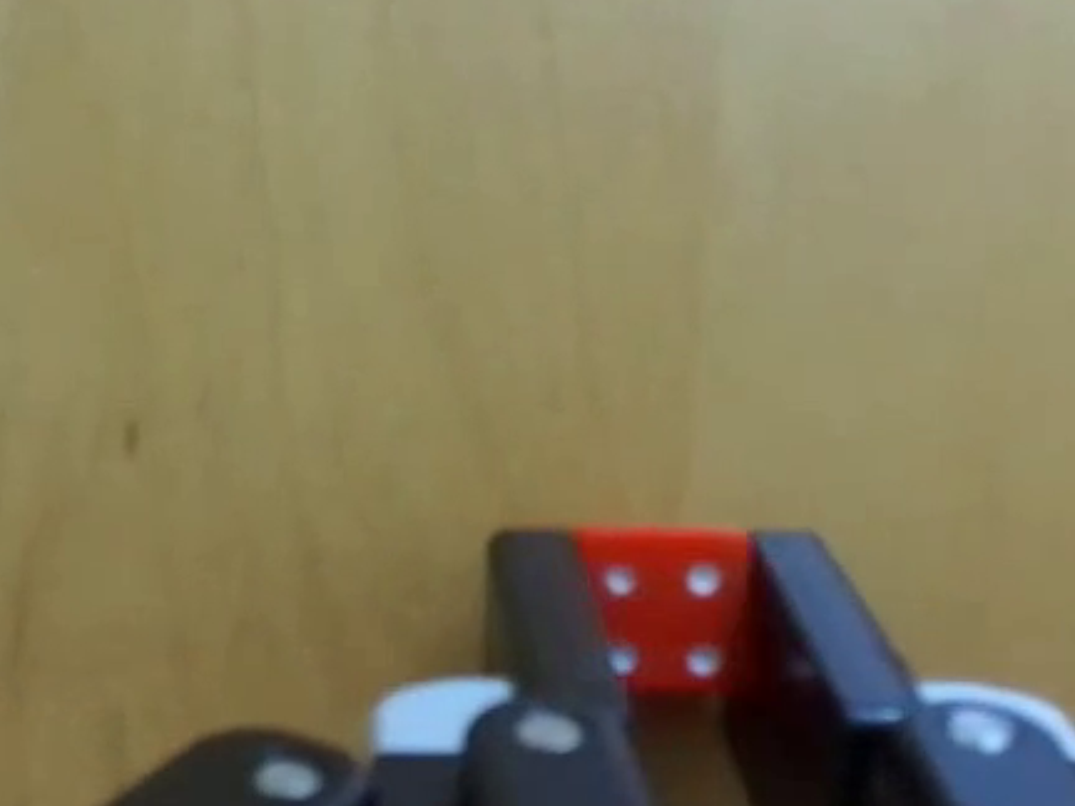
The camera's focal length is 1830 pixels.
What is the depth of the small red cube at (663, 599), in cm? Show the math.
Actual size ≈ 1.5 cm
Endpoints: (663, 528), (663, 695)
Size in the image = 695 - 528 = 167 px
Distance = focal length × actual size / size in the image = 1830 × 1.5 / 167 = 16.4 cm
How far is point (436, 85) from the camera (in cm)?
18.2
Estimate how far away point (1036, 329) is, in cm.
18.0
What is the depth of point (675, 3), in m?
0.183
